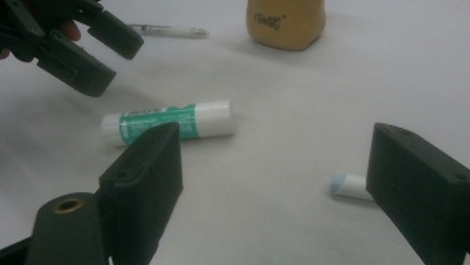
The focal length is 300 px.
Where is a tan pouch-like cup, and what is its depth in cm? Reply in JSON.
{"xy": [285, 13], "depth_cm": 28.7}
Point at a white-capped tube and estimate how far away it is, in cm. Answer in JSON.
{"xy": [204, 118], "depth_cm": 21.4}
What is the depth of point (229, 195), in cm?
18.7
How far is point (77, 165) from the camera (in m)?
0.221
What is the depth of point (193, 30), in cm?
36.8
